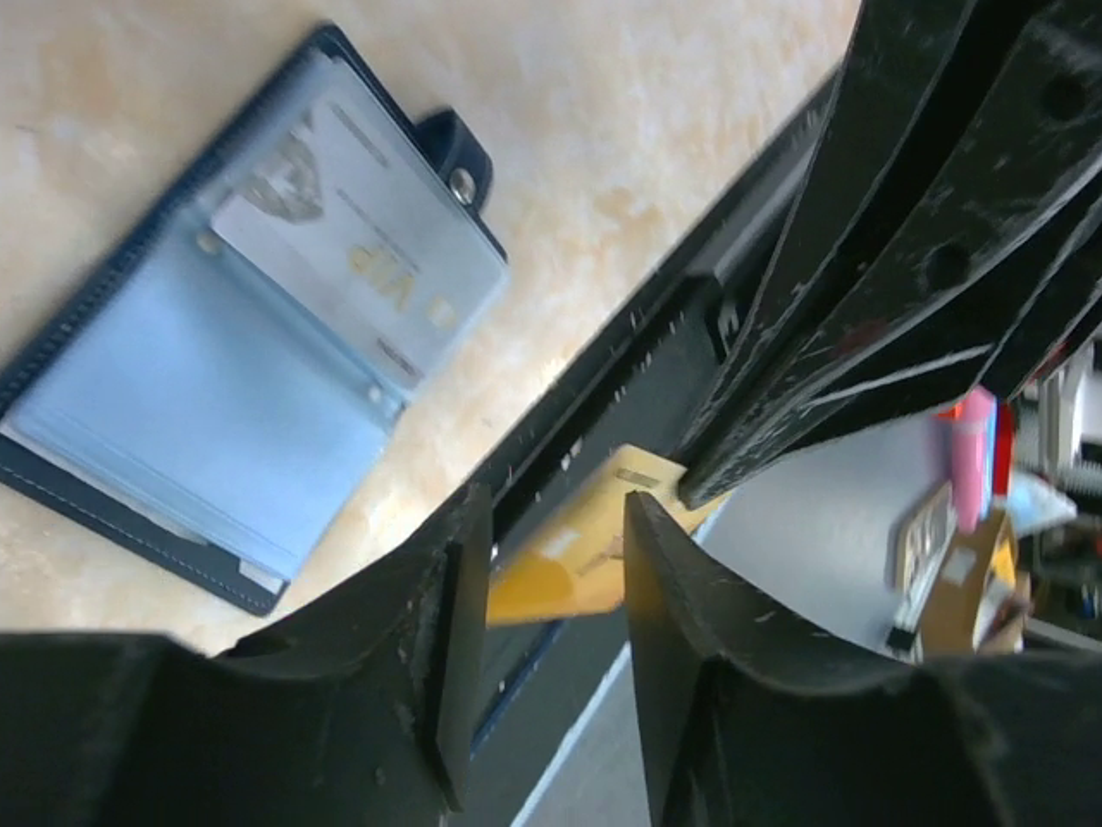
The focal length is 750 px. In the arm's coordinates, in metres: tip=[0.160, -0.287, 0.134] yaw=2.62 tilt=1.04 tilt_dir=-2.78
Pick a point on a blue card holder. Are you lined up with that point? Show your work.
Blue card holder: at (328, 405)
Spot straight below the gripper: (275, 440)
Offset right in the picture ≈ 0.019 m
Offset up in the picture ≈ 0.009 m
Picture right, in the arm's axes = (cos(yaw), sin(yaw)) = (cos(2.62), sin(2.62)) = (-0.867, 0.498)
Picture up, in the arm's axes = (-sin(yaw), cos(yaw)) = (-0.498, -0.867)
Move = offset right * picture right + offset up * picture up = 0.019 * (-0.867, 0.498) + 0.009 * (-0.498, -0.867) = (-0.021, 0.002) m
Target = tip + move = (0.160, -0.287) + (-0.021, 0.002) = (0.139, -0.285) m
Distance to move = sqrt((-0.021)^2 + 0.002^2) = 0.021 m
Lined up (within 0.02 m)? 0.021 >= 0.02, so no
